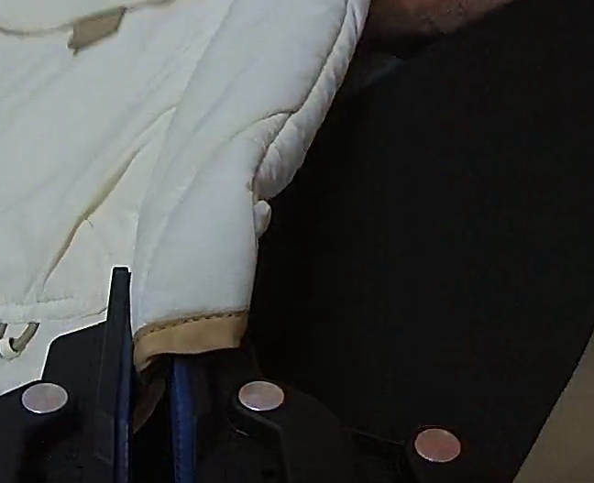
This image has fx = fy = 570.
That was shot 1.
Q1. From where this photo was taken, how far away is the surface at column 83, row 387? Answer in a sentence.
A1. The image puts the surface at column 83, row 387 at a depth of 85 millimeters.

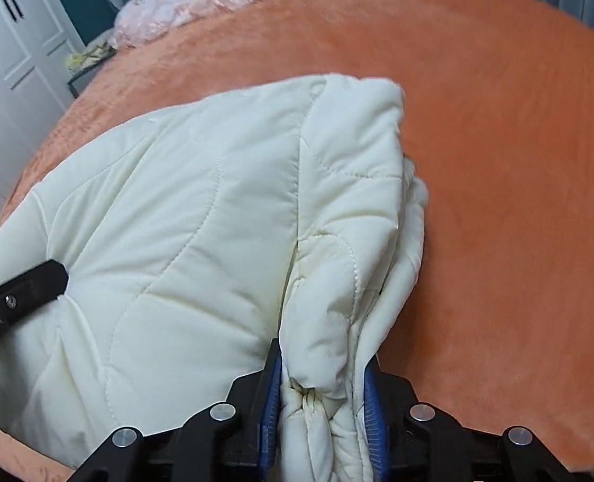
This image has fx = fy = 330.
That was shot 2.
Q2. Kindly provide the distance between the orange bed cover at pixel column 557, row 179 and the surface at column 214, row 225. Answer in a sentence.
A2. Between the orange bed cover at pixel column 557, row 179 and the surface at column 214, row 225, the distance is 314 millimeters.

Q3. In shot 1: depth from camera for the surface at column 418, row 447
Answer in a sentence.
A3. Along the camera's viewing axis, the surface at column 418, row 447 is 79 millimeters out.

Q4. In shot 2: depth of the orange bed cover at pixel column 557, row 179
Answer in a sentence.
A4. The distance between the camera and the orange bed cover at pixel column 557, row 179 comes out to 245 millimeters.

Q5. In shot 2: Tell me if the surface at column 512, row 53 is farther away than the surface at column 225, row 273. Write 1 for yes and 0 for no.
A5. 1

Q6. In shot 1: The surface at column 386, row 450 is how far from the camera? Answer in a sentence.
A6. From the look of it, the surface at column 386, row 450 is 84 millimeters from the camera.

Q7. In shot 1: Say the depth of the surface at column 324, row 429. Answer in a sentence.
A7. Relative to the camera, the surface at column 324, row 429 sits at a depth of 81 millimeters.

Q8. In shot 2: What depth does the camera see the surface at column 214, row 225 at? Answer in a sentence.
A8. From the lens, the surface at column 214, row 225 is about 127 millimeters away.

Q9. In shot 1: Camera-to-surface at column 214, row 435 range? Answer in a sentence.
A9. The distance between the camera and the surface at column 214, row 435 comes out to 81 millimeters.

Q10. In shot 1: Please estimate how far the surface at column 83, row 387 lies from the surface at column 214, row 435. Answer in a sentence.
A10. The segment joining the surface at column 83, row 387 and the surface at column 214, row 435 has a length of 23 millimeters.

